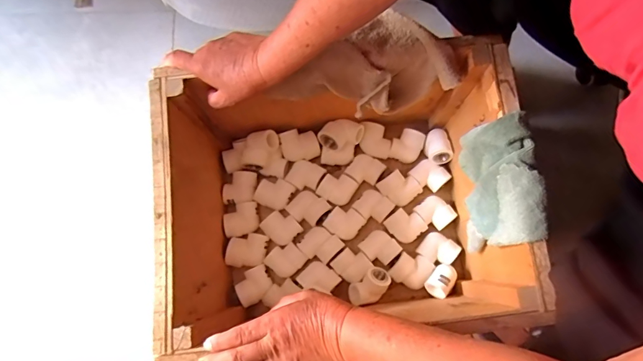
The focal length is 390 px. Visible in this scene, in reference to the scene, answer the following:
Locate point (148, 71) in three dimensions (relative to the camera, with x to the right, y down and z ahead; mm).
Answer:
(-352, -221, 820)

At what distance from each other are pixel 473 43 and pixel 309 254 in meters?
0.398

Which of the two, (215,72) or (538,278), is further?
(215,72)

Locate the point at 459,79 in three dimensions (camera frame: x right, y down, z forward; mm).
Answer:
(171, -125, 480)

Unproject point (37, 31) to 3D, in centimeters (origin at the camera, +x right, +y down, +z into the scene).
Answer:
(-59.9, -31.5, 86.4)

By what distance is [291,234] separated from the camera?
0.665 m

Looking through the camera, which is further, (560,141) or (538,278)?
(560,141)

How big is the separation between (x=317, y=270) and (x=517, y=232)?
330 millimetres

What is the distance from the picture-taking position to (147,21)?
0.854 meters

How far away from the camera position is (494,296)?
18.72 inches

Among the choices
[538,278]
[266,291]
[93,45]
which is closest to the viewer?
[538,278]

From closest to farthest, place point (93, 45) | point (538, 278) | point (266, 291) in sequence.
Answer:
point (538, 278)
point (266, 291)
point (93, 45)

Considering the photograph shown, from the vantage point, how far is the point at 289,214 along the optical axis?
68.0 centimetres

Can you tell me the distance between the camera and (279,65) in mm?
417

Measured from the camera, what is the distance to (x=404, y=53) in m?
0.477

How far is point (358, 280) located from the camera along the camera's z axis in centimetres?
63.7

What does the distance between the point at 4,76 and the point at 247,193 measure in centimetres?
59.8

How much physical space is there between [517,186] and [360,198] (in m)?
0.287

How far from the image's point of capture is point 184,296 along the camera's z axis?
46.8 centimetres

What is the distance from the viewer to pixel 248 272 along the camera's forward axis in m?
0.653

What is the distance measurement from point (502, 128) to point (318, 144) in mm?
321

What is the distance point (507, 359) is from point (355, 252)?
0.435 metres

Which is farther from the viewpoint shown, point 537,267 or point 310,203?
point 310,203
